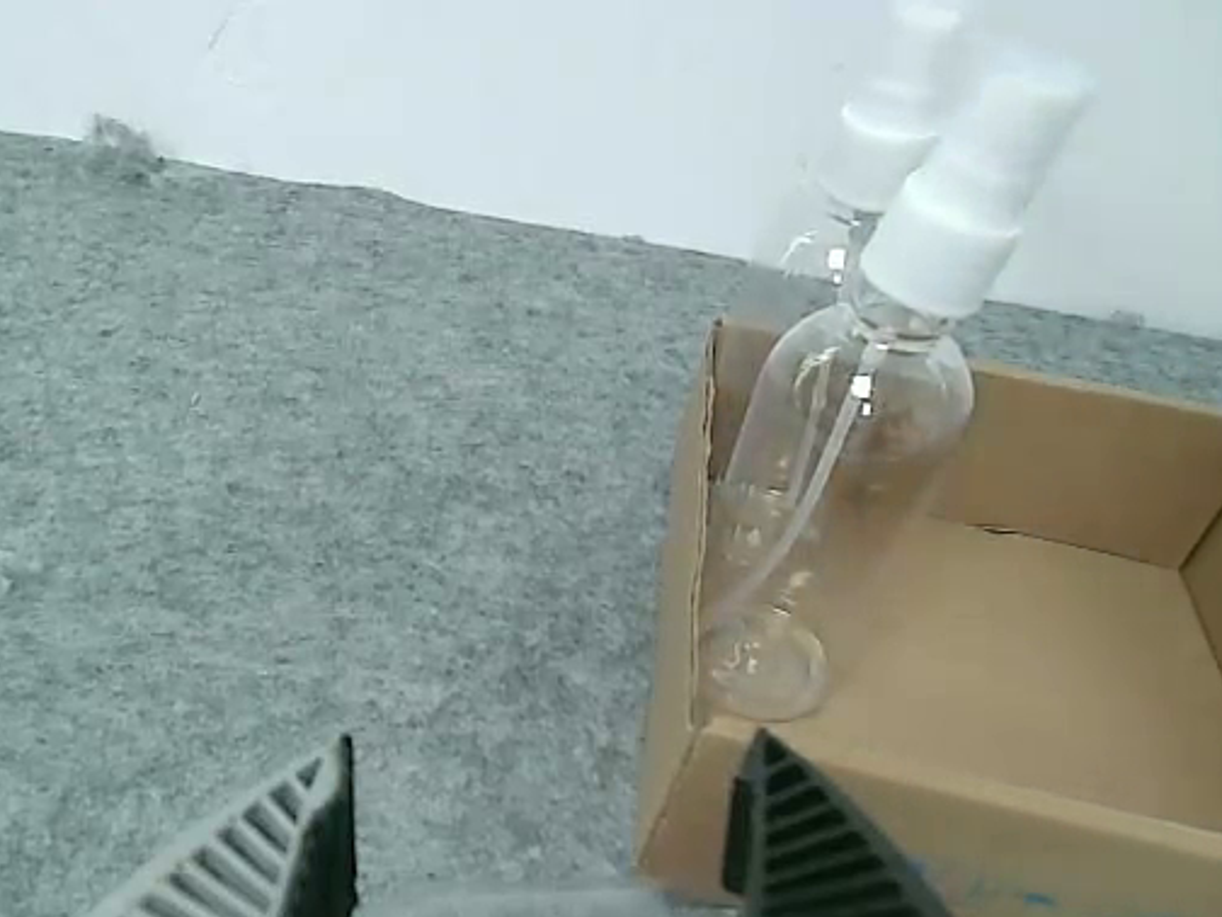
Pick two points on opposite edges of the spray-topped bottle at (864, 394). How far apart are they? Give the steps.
True size ~ 15.0 cm
Opposite edges: (716, 702), (1029, 56)
Size in pixels = sqrt((1029 - 716)**2 + (702 - 56)**2) = 718 px
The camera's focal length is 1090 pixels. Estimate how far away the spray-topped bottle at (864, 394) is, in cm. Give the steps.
Distance = focal length * true size / size in pixels = 1090 * 15.0 / 718 = 22.8 cm
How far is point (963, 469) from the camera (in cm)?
32.1
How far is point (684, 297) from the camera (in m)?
0.425
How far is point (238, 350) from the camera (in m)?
0.365
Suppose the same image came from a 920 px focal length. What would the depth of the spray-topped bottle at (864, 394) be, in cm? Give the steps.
Distance = focal length * true size / size in pixels = 920 * 15.0 / 718 = 19.2 cm
